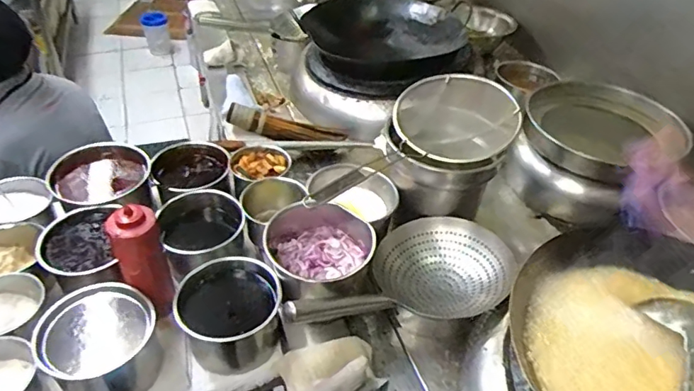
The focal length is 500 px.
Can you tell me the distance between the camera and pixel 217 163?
3.478ft

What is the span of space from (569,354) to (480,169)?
0.358m

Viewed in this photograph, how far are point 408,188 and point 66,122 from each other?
40.55 inches

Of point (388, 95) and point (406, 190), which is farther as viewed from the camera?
point (388, 95)

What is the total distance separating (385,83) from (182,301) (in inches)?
29.54

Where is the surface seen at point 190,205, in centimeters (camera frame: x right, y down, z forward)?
(-29.4, 1.9, 94.5)

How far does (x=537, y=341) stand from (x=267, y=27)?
1.349 m

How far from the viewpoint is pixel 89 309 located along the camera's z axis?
0.751 metres

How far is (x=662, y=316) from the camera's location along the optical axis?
2.232 ft

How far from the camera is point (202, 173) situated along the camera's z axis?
1.054 meters

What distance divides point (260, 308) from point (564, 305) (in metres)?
0.462

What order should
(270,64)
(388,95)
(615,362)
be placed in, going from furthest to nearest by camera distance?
(270,64) → (388,95) → (615,362)

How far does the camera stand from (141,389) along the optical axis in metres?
0.757

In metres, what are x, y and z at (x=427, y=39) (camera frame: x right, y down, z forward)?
(0.235, -0.457, 1.474)

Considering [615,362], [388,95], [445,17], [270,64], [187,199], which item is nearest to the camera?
[615,362]

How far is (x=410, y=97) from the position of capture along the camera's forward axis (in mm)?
1055

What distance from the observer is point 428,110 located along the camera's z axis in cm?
107.0

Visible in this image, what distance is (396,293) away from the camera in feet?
2.942

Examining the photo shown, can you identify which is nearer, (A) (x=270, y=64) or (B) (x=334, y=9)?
(B) (x=334, y=9)

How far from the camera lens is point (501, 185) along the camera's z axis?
3.920 feet

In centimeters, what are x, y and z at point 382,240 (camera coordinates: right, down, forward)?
(6.8, 8.5, 95.3)

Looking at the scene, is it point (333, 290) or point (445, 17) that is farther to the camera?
point (445, 17)

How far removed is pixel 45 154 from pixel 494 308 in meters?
1.230
